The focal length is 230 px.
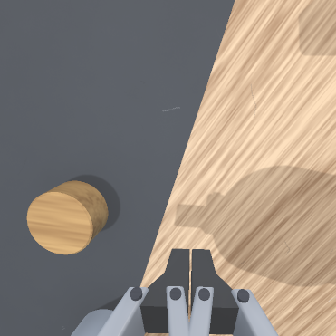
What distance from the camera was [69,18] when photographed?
13.6 cm

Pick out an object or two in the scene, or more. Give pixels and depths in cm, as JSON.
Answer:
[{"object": "cylinder", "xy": [67, 217], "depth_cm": 14.6}]

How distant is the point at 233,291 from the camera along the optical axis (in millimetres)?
89

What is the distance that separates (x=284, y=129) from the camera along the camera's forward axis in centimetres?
12.8

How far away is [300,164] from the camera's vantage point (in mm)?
132

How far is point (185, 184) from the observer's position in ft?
0.494

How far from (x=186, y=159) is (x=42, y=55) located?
10.9 centimetres

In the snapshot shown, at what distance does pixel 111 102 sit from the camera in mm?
145

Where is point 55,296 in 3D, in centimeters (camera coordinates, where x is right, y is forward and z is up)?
(-8.6, 19.7, -10.1)

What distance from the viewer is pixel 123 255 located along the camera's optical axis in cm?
17.4

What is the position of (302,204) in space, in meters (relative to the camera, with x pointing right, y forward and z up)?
(0.087, 0.138, -0.023)

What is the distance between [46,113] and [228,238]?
0.146 metres

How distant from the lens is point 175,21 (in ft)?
0.409

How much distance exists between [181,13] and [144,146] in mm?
80

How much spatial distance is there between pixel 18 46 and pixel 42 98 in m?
0.033
